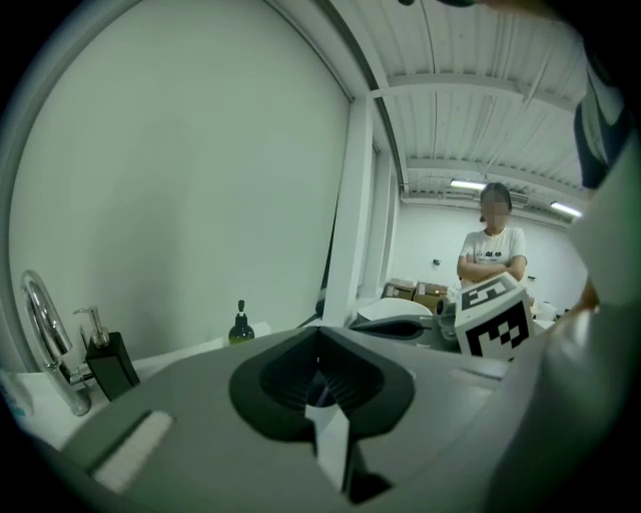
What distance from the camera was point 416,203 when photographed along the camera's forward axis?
3.547 metres

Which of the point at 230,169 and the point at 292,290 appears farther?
the point at 292,290

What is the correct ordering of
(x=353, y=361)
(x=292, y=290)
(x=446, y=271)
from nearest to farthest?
(x=353, y=361) → (x=292, y=290) → (x=446, y=271)

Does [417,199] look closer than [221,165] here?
No

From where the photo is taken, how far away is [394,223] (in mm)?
2678

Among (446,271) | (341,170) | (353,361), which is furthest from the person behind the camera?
(446,271)

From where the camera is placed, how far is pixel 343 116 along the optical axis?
3.299ft

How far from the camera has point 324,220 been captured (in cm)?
106.6

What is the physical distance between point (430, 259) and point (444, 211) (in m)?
1.338

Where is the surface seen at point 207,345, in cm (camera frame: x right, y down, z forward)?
(-27.4, 21.9, 28.7)

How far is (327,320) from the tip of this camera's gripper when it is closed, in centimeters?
127.7

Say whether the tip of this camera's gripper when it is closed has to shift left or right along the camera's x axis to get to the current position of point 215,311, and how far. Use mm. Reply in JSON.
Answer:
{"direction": "left", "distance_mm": 396}

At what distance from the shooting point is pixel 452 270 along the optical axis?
3242mm

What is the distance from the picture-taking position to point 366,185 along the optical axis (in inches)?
45.38

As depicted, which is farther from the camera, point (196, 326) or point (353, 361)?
point (196, 326)

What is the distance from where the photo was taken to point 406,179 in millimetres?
2718

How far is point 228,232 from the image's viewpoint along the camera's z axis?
491 millimetres

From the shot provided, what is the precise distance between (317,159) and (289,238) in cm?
53.9

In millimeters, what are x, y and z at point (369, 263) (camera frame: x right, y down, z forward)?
(701, 101, 2100)

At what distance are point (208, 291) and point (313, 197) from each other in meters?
0.752

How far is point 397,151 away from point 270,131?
2.266 metres

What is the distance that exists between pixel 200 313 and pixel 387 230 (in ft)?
9.307

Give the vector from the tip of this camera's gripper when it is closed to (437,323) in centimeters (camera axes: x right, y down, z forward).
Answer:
(12.0, 2.0, 2.4)

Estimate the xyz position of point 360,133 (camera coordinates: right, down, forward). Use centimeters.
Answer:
(34.1, -104.4, 106.1)

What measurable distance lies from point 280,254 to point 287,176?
0.392m

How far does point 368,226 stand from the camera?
1.956 meters

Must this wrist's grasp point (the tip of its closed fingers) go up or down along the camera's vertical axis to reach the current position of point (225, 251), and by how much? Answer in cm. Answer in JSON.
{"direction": "up", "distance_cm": 6.8}
